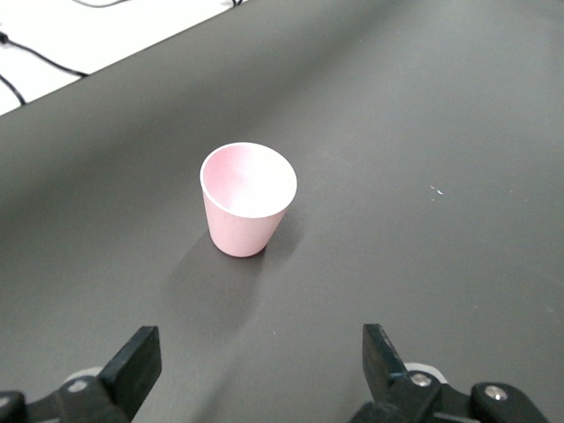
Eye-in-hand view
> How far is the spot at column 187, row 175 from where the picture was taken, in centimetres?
36.7 cm
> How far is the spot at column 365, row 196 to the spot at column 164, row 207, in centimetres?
21.7 cm
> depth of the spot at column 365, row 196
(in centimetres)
39.6 cm
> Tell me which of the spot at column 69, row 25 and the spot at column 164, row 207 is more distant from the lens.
the spot at column 69, row 25
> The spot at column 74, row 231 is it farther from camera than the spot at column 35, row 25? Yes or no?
no
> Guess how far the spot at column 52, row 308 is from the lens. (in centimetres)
26.5 cm
